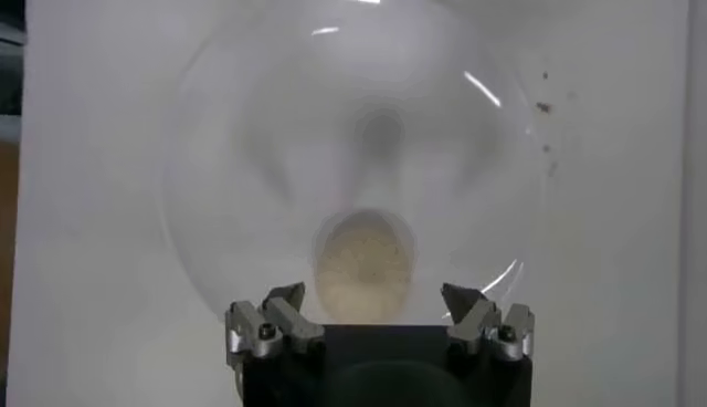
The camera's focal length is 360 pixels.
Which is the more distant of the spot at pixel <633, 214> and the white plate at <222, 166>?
The spot at pixel <633, 214> lies farther out.
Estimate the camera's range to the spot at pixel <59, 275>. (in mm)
289 millimetres from the camera.
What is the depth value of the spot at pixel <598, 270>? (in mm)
Looks like 340 millimetres.
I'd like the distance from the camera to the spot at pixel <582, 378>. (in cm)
34.0 centimetres, roughly.
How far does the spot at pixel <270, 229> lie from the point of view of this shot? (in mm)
The depth is 306 millimetres.
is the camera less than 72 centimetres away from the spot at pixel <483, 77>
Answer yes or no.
Yes
